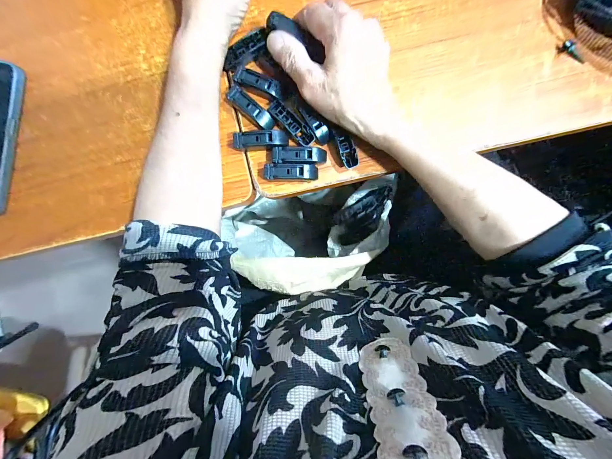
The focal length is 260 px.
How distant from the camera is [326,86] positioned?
0.22m

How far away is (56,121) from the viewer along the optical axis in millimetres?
300

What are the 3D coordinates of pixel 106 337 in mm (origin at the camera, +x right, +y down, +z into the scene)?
(-130, 71, 170)

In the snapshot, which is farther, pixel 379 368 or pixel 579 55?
pixel 579 55

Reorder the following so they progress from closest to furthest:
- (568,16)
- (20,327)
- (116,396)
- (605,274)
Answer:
(116,396) < (605,274) < (568,16) < (20,327)

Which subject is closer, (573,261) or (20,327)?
(573,261)

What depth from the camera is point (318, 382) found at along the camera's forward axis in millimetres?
189

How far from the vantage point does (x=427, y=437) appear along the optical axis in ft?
0.45

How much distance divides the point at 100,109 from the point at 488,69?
0.43 meters

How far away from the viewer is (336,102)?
22.5cm

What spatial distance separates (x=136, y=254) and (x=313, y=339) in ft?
0.52

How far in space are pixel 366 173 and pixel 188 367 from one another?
0.769ft

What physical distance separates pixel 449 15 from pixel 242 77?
0.23 metres

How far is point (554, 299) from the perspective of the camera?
0.21 m

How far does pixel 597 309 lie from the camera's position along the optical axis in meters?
0.18

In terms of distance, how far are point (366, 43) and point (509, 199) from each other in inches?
7.38

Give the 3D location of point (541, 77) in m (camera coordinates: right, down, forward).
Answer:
(0.250, -0.162, 0.279)

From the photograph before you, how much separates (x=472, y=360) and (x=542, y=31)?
0.35 meters

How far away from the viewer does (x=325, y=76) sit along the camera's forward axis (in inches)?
8.67

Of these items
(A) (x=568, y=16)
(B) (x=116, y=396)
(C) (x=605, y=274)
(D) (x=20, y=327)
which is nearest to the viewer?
(B) (x=116, y=396)

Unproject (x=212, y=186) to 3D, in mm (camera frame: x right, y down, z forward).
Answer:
(-89, -41, 248)

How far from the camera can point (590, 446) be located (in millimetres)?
119

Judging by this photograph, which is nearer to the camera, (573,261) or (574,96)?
(573,261)
